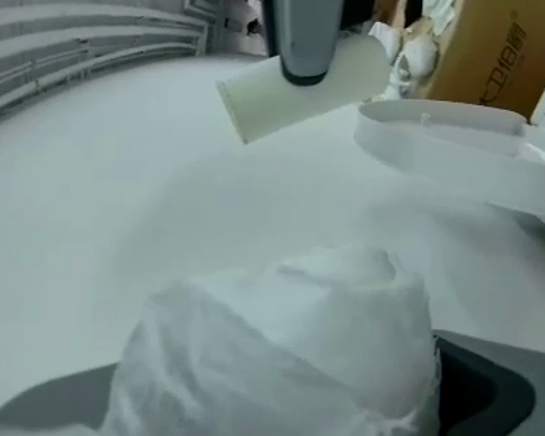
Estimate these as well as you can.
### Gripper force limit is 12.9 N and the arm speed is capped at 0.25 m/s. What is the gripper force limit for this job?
12.9 N

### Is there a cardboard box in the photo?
Yes, at the upper right.

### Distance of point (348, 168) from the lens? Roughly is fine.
The depth of point (348, 168) is 18 in.

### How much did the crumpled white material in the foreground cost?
The photo can't show its price.

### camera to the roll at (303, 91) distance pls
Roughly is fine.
The roll at (303, 91) has a depth from the camera of 4 in.

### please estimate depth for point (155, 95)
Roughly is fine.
The distance from the camera to point (155, 95) is 30 in.

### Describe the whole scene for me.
A wrist or gripper camera looks across a broad white surface, with crumpled white material close to the camera between dark gripper parts. Farther back there is a pale cylinder beneath a grey and black device, and a white round-edged object to the right. A brown cardboard box with dark printing and some white items sit at the upper right, and curved pale rails run along the upper left.

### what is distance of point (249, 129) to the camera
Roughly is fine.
In camera coordinates, point (249, 129) has a depth of 5 in.

